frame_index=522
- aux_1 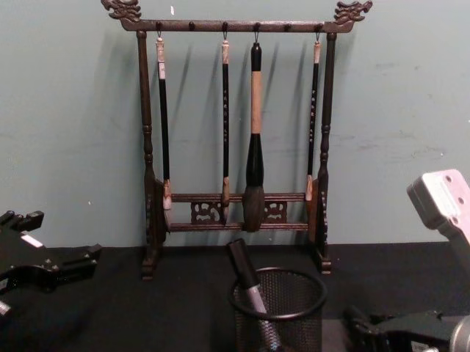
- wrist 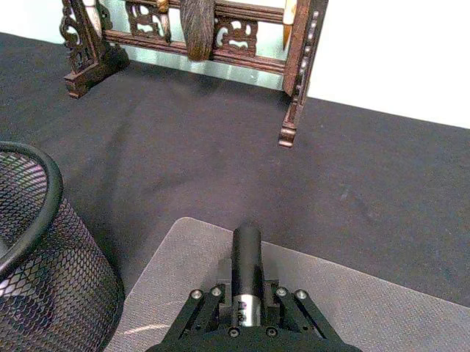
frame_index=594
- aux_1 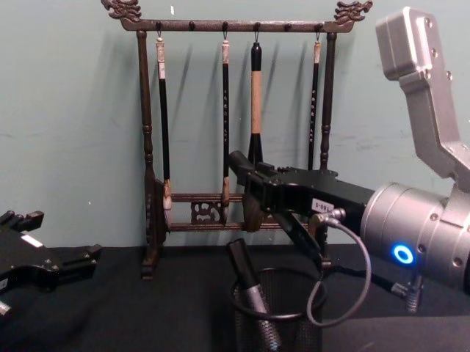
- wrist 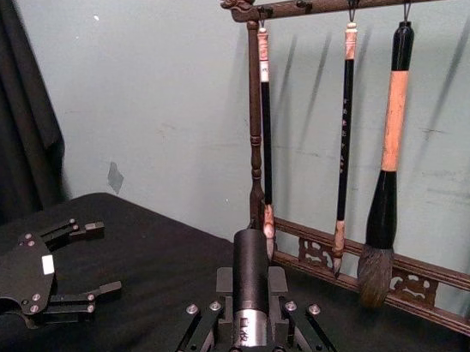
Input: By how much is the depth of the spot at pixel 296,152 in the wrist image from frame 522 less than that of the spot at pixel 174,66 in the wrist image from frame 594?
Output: 9.8 inches.
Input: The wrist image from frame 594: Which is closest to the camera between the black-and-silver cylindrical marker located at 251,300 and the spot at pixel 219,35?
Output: The black-and-silver cylindrical marker located at 251,300.
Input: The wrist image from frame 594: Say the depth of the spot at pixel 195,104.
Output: 20.5 inches.
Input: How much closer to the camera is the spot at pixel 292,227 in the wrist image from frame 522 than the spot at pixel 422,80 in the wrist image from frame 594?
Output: 3.7 inches.
